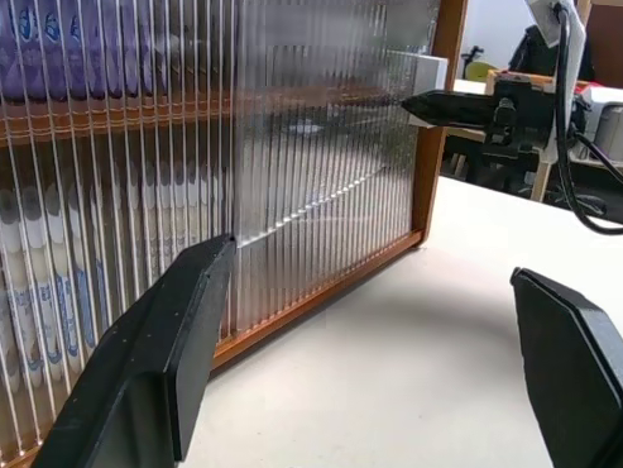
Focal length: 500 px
[INFO] the point at x=286, y=452 depth estimate: 26.6 cm
[INFO] the point at x=92, y=216 z-depth: 22.3 cm
[INFO] distance from camera to the point at x=320, y=357: 34.3 cm
[INFO] camera-to-point at x=417, y=357 distance: 35.0 cm
